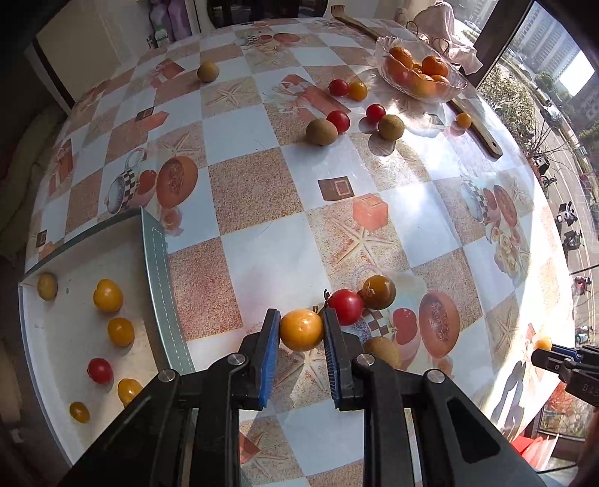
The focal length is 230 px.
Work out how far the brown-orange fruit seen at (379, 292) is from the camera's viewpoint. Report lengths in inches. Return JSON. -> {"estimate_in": 5.4}
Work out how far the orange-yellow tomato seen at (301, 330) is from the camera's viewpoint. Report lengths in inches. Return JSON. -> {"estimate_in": 4.1}
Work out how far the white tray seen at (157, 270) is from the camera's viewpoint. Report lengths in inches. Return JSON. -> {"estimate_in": 5.1}
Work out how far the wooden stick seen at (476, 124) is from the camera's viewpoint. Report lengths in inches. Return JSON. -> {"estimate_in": 8.2}
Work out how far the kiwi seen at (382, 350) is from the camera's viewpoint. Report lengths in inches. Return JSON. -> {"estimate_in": 4.9}
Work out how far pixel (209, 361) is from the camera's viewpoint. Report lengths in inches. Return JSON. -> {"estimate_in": 5.4}
